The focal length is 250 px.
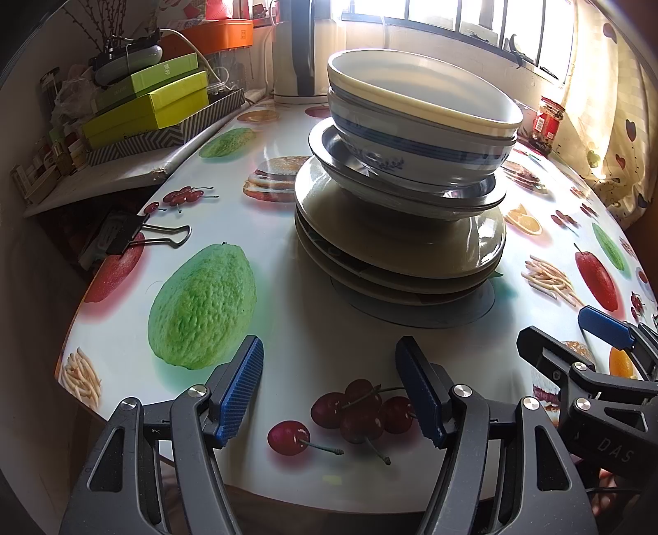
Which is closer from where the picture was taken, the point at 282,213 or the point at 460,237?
the point at 460,237

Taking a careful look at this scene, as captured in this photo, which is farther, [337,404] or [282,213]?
[282,213]

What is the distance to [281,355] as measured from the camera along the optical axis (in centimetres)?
12.3

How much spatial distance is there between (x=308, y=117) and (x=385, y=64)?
0.235 metres

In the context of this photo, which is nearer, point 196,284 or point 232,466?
point 232,466

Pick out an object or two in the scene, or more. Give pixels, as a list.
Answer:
- heart-patterned curtain (617, 136)

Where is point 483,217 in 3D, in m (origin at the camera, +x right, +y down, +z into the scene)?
(0.106, -0.040, 0.146)

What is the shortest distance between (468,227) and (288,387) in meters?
0.139

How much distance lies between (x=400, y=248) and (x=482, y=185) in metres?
0.061

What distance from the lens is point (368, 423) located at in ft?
0.335

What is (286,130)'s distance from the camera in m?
0.295

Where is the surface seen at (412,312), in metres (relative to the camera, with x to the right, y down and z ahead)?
(0.048, 0.020, 0.138)

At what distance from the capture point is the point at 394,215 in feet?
0.431

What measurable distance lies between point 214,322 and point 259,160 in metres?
0.185

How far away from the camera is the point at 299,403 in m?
0.108

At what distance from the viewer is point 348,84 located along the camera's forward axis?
84 mm

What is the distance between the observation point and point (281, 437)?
0.321 feet

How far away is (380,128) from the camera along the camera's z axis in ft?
0.296
